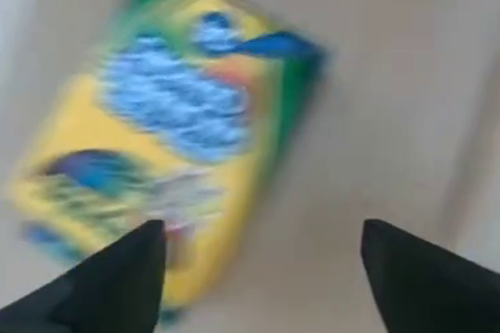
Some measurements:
Cam-frame end effector up/down to face the box near 173,123: up
fingertips to the box near 173,123 along approach axis: 35 mm
the box near 173,123 side-to-side offset from the fingertips: left: 27 mm
